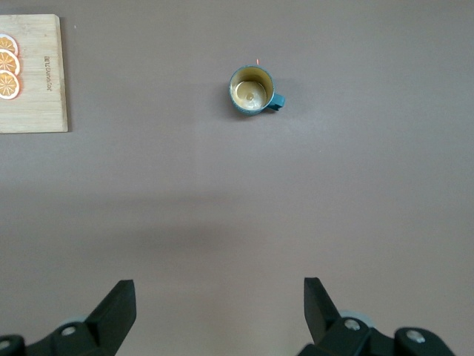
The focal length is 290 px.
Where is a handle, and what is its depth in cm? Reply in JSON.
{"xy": [277, 103], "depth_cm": 57.0}
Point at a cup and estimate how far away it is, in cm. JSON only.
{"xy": [252, 93], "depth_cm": 60.7}
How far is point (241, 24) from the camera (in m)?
0.597
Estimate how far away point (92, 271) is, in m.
0.650
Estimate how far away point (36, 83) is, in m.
0.603
